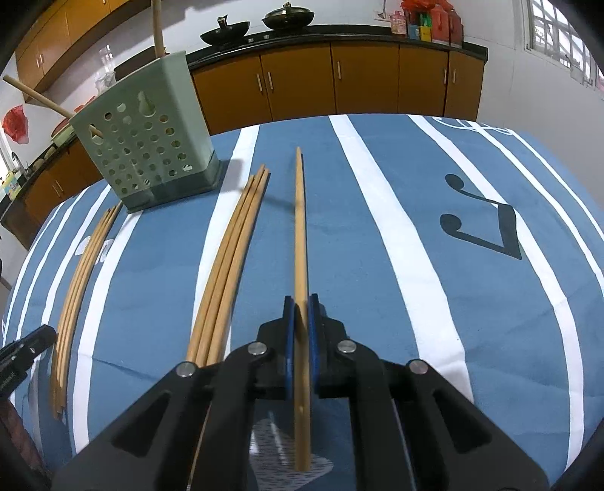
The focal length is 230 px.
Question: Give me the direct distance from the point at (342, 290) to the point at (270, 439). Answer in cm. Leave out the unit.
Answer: 9.5

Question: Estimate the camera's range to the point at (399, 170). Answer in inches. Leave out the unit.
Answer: 8.1

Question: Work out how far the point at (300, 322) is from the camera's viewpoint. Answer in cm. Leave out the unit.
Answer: 12.2

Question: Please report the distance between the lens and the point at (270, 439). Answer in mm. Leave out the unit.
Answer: 85

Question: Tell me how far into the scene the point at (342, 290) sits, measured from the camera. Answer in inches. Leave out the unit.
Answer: 5.3

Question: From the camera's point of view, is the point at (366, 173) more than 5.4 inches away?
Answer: Yes

